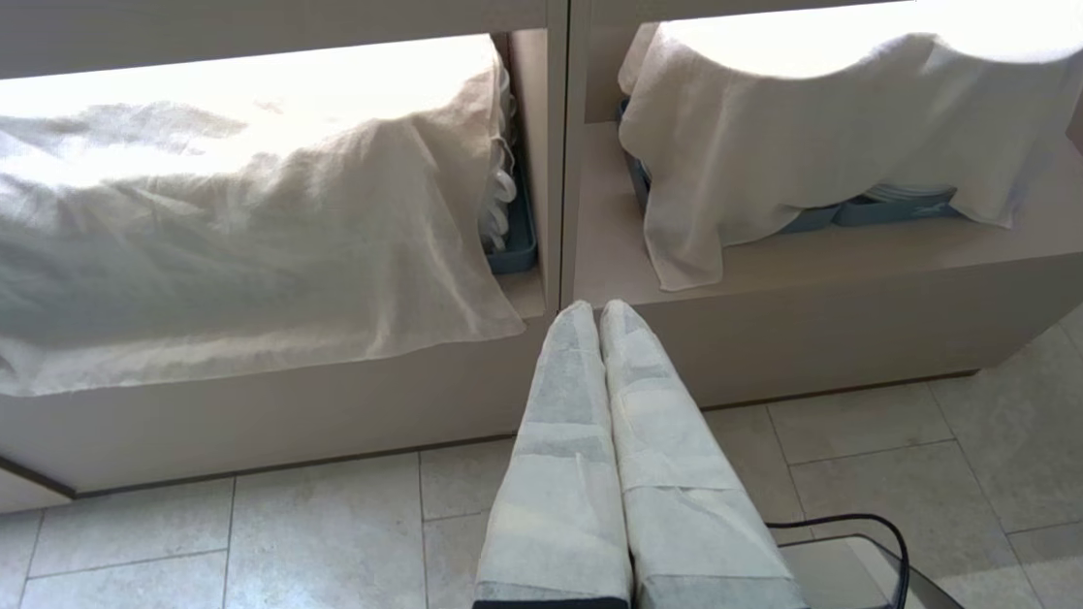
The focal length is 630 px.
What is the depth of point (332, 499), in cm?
110.9
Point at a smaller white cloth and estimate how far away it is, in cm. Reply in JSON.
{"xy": [794, 125], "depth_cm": 71.9}
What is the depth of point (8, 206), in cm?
68.4
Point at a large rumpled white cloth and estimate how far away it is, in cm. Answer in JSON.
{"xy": [203, 242], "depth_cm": 72.2}
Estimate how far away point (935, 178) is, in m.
0.819
